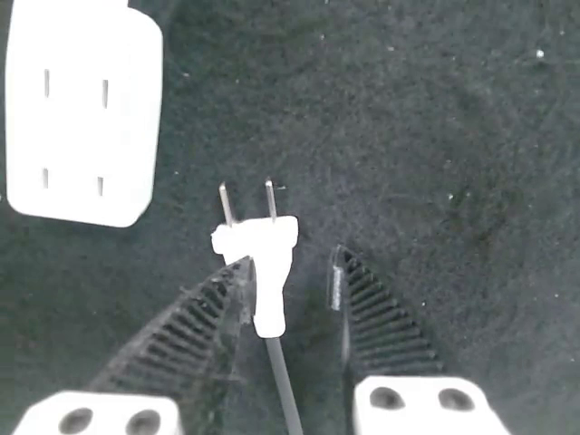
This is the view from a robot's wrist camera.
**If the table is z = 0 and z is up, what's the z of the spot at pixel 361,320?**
3.5 centimeters

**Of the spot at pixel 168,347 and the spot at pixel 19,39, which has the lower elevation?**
the spot at pixel 19,39

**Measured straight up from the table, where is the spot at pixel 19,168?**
1.9 centimeters

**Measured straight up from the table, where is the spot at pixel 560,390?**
0.0 centimeters

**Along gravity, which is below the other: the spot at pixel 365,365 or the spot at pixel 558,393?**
the spot at pixel 558,393

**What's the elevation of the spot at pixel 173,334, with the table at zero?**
3.6 centimeters

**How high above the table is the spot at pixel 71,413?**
5.7 centimeters

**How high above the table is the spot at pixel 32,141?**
1.9 centimeters

